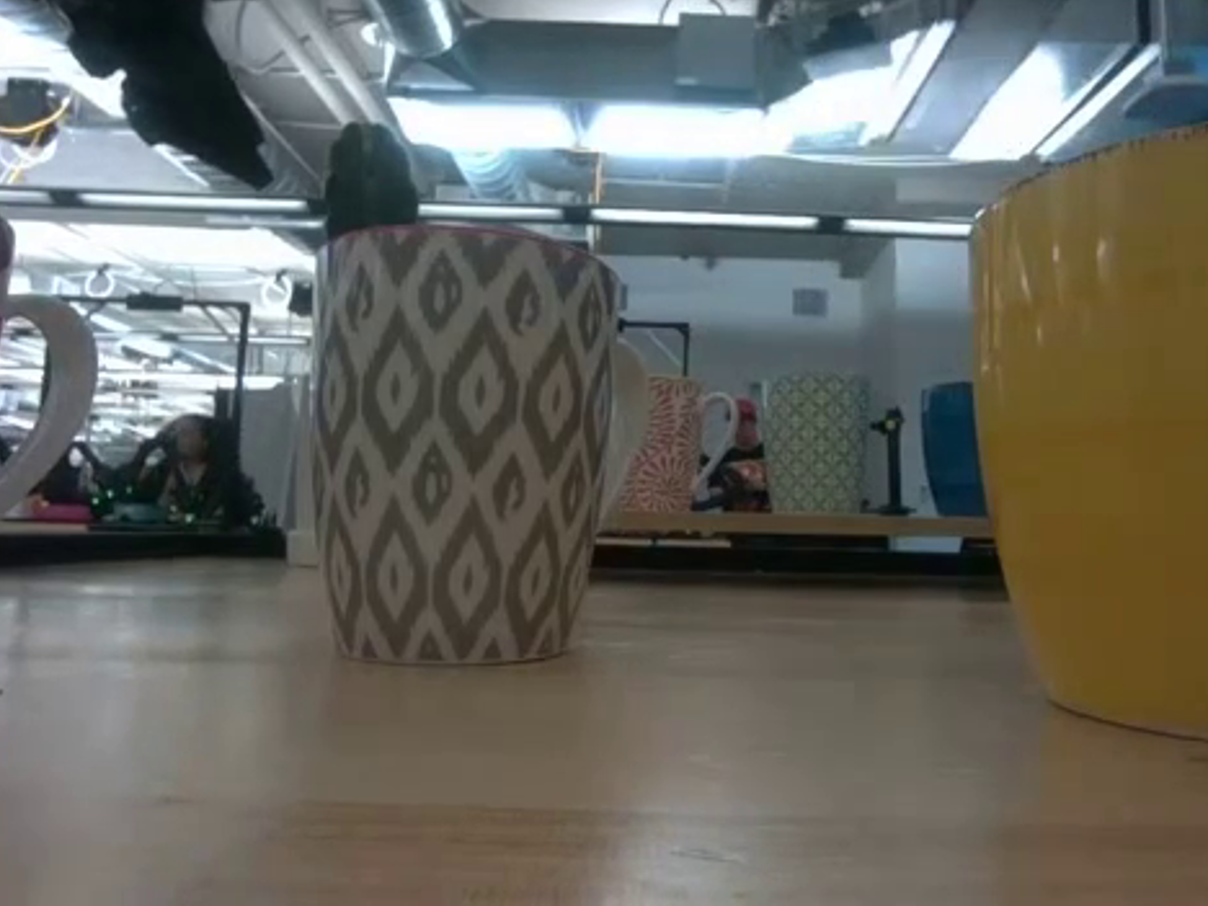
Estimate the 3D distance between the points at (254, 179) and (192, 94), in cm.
6.4
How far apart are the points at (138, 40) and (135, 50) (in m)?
0.006
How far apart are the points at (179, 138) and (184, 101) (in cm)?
6.4
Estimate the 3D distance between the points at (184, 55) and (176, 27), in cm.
1.4
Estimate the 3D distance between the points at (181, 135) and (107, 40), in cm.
7.8
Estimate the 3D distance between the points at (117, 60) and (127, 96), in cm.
9.0
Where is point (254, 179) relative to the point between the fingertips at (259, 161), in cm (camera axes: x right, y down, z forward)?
-1.2, 0.4, 1.9
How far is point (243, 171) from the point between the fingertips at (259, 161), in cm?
2.5
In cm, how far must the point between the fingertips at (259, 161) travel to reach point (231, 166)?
2.8
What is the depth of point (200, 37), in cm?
40.7
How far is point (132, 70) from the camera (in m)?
0.402
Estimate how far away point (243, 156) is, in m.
0.468
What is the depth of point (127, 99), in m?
0.483
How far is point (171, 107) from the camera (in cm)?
46.4
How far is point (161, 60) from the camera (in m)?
0.402
